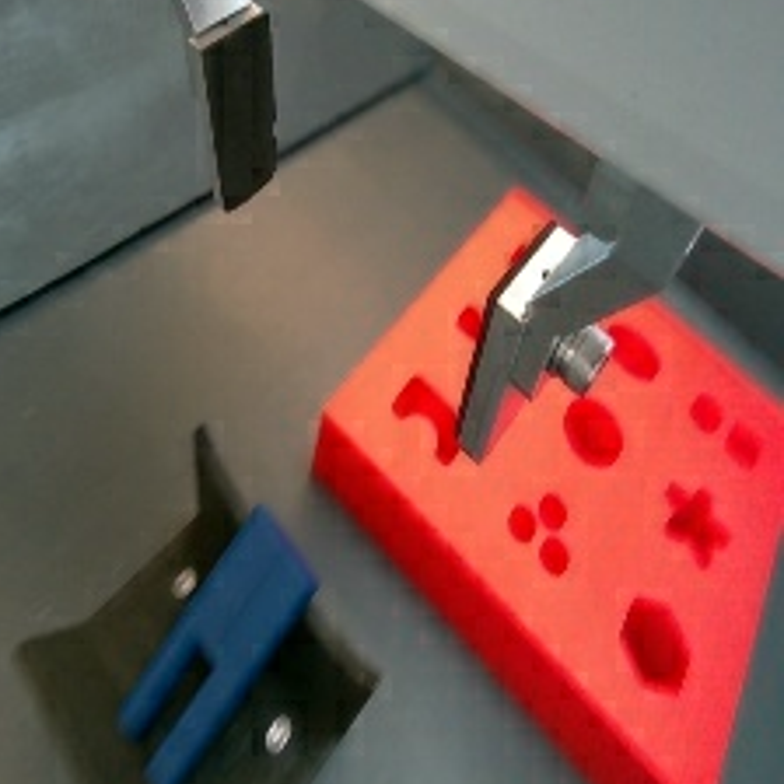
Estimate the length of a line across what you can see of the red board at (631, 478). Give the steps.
Actual size: about 24.2 cm
Edges: (477, 652), (732, 365)
Size in pixels = sqrt((732 - 477)^2 + (652 - 365)^2) = 384 px
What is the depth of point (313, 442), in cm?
35.3
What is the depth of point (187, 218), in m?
0.424
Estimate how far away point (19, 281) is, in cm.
35.7
